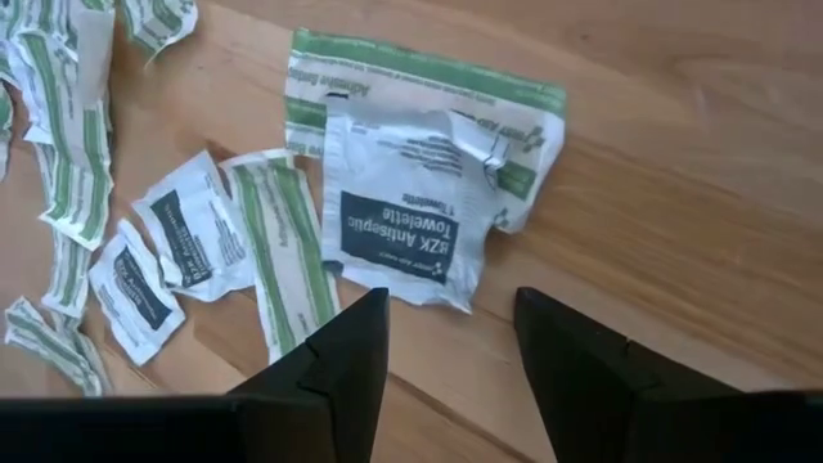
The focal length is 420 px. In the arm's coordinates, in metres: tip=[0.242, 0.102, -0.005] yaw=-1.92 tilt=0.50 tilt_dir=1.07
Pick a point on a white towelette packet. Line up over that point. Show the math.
White towelette packet: pixel (409, 221)
Where the gripper would land: (469, 292)
Gap right in the picture ≈ -0.018 m
Gap up in the picture ≈ 0.018 m
Picture right, in the arm's axes = (cos(yaw), sin(yaw)) = (cos(-1.92), sin(-1.92)) = (-0.342, -0.940)
Picture up, in the arm's axes = (-sin(yaw), cos(yaw)) = (0.940, -0.342)
Move = gap right · picture right + gap up · picture up = -0.018 · (-0.342, -0.940) + 0.018 · (0.940, -0.342) = (0.023, 0.011) m
New position = tip + move = (0.242, 0.102) + (0.023, 0.011) = (0.265, 0.113) m
Length of the move = √(0.023² + 0.011²) = 0.025 m
Lined up to begin with (within 0.02 m)? 0.025 ≥ 0.02, so no
